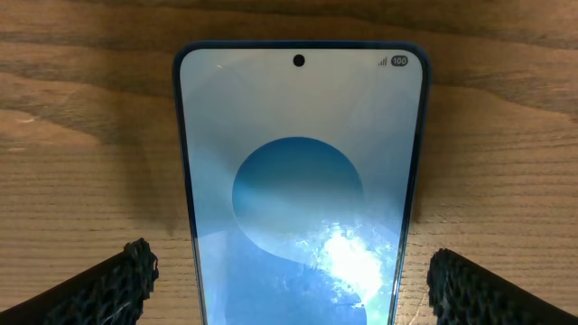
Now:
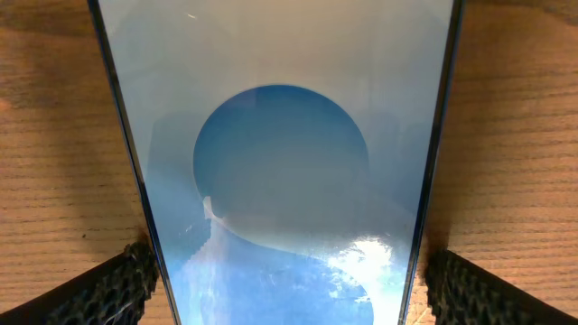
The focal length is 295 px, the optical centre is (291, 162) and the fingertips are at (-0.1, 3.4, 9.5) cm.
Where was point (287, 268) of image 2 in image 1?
[298, 276]
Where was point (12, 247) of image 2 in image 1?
[78, 251]
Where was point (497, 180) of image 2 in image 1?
[464, 212]
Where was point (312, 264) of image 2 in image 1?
[317, 274]
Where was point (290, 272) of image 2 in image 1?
[300, 279]
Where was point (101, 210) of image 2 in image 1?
[153, 225]
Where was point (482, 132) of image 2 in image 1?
[449, 175]
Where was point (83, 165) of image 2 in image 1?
[145, 189]
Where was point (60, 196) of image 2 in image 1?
[123, 211]
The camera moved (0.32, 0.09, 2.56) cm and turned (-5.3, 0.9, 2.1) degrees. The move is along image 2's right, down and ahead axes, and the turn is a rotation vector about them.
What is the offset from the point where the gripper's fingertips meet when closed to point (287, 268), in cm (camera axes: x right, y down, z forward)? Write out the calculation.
Same point in image 1: (298, 276)
Lens distortion: small
Corrected for the turn = (298, 276) rotated by (5.3, -0.9, -2.1) degrees = (297, 245)
Disparity in y = 245 - 268 = -23 px
Pixels from centre = 245 - 162 = 83 px
Depth = (focal length × move down - pixels from centre × move ahead) / disparity = (295 × 0.09 - 83 × 2.56) / (-23) = (26.55 - 212.48) / (-23) = -185.93 / (-23) = 8.1 cm
Right of the camera = (x - centre x) × depth / focal length = (287 - 291) × 8.1 / 295 = -0.1 cm
Down from the camera = (y - centre y) × depth / focal length = (268 - 162) × 8.1 / 295 = 2.9 cm
From the fingertips = (right, down, depth) - fingertips = (-0.1, 2.9, 8.1) - (-0.1, 3.4, 9.5) = (0.0, -0.5, -1.4) cm
Between the fingers? maybe
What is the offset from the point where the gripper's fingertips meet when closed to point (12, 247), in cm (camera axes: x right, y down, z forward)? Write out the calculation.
Same point in image 1: (78, 251)
Lens distortion: small
Corrected for the turn = (78, 251) rotated by (5.3, -0.9, -2.1) degrees = (79, 230)
Disparity in x = 79 - 12 = 67 px
Pixels from centre = 79 - 291 = -212 px
Depth = (focal length × move right - pixels from centre × move ahead) / disparity = (295 × 0.32 - (-212) × 2.56) / 67 = (94.4 - (-542.72)) / 67 = 637.12 / 67 = 9.5 cm
Right of the camera = (x - centre x) × depth / focal length = (12 - 291) × 9.5 / 295 = -9.0 cm
Down from the camera = (y - centre y) × depth / focal length = (247 - 162) × 9.5 / 295 = 2.7 cm
From the fingertips = (right, down, depth) - fingertips = (-9.0, 2.7, 9.5) - (-0.1, 3.4, 9.5) = (-8.9, -0.7, 0.0) cm
Between the fingers? no
